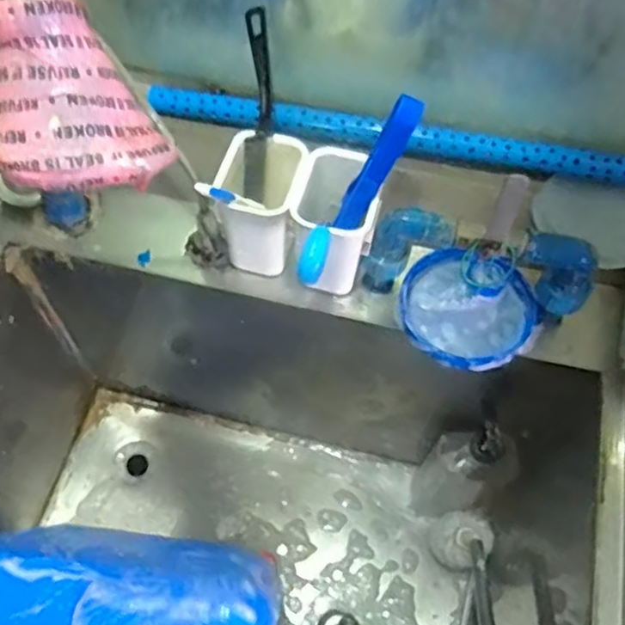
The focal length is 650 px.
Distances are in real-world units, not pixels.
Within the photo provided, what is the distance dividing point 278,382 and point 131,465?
9.94 inches

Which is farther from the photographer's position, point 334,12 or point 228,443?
point 228,443

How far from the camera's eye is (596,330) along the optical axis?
25.16 inches

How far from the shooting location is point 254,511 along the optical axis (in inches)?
36.24

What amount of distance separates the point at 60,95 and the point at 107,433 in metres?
0.823

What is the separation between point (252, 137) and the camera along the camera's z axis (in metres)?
0.604

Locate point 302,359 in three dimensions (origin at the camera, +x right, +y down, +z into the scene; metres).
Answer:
(-0.016, 0.073, 1.005)

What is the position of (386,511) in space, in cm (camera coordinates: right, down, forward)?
(10.5, 28.3, 92.3)

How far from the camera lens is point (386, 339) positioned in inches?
38.23

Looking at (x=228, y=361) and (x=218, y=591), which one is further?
(x=228, y=361)

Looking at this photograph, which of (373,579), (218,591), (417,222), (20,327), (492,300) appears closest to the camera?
(218,591)

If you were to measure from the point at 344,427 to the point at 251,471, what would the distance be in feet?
0.497

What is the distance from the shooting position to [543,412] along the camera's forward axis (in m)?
0.759

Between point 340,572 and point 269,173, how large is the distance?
0.555 meters

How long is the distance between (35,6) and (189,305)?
86.3 cm

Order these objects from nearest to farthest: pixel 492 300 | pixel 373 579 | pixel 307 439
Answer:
pixel 492 300, pixel 373 579, pixel 307 439

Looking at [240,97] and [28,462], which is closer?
[240,97]

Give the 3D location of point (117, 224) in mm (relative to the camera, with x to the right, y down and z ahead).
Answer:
(-213, -95, 706)

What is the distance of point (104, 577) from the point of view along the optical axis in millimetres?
508

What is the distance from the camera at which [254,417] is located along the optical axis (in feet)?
3.240

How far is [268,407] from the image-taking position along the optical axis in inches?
39.03

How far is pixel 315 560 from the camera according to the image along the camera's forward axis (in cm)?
88.8

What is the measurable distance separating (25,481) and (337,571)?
0.454 meters
